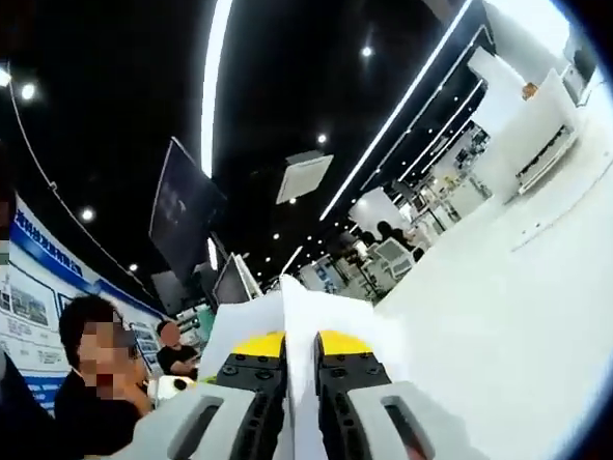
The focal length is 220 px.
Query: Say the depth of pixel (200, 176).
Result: 0.64 m
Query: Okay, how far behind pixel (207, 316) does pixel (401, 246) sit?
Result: 1.36 m
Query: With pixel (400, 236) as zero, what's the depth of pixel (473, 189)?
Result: 1.31 m
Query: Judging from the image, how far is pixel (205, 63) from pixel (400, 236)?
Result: 2.93 m
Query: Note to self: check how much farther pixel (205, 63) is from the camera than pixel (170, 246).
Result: 0.29 m
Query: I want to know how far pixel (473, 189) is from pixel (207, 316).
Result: 5.72 m
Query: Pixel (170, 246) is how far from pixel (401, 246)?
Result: 2.62 m
